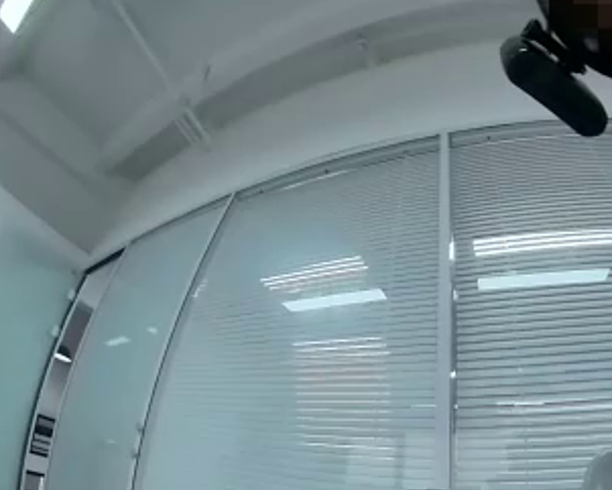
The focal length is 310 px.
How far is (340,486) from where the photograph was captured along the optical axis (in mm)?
572

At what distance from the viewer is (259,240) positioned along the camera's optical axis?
1.409 m

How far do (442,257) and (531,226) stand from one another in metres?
0.289

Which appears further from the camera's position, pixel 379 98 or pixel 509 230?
pixel 379 98

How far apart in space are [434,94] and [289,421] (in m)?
1.651

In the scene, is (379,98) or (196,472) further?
(379,98)

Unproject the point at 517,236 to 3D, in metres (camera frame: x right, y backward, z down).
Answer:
(0.584, -0.756, -0.058)

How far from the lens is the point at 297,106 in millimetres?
2356

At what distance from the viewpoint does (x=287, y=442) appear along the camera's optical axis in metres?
0.727

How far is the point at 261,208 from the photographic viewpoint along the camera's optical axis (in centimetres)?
159.6

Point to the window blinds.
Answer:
(598, 336)

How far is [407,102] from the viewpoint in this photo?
5.263 feet

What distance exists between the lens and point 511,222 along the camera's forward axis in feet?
2.625

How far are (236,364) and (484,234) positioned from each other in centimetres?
88.9

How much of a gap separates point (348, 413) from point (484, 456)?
35.0 cm

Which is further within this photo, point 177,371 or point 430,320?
point 177,371

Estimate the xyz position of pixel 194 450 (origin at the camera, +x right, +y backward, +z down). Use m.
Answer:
(-0.410, -0.895, 0.613)

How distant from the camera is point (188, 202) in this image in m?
2.194
